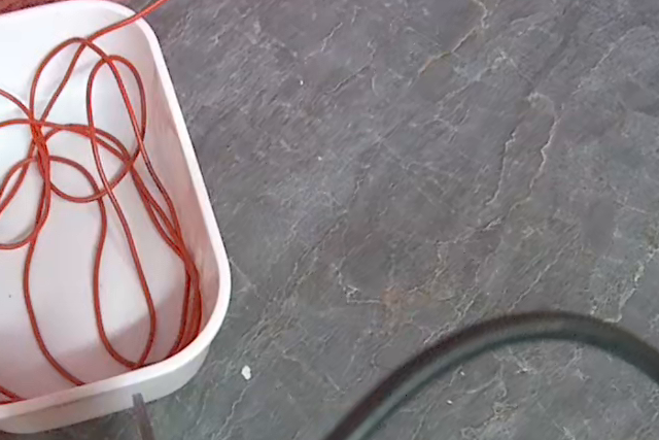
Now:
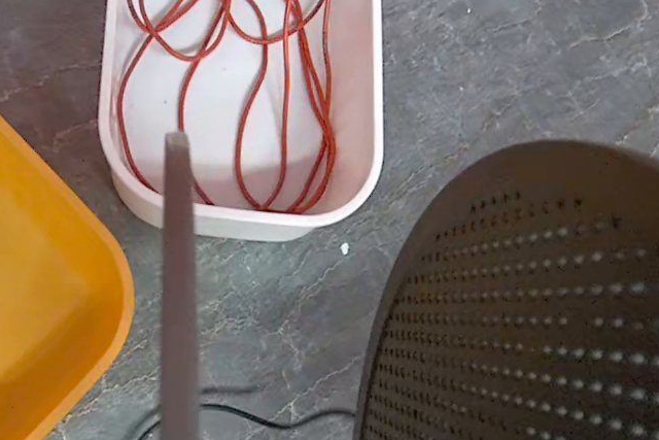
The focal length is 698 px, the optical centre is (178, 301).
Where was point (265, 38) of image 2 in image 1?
[97, 193]
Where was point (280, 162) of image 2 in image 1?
[148, 307]
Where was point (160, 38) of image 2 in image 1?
out of view
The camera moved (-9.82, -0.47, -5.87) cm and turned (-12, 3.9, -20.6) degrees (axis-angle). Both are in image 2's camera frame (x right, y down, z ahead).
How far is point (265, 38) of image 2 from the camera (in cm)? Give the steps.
Match in image 1: (97, 193)
Lens distortion: small, but non-square pixels can throw off triangulation
Depth by eye ≈ 47.6 cm
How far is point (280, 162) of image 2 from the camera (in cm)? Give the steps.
Match in image 1: (148, 307)
Lens distortion: small, but non-square pixels can throw off triangulation
Depth by eye ≈ 45.9 cm
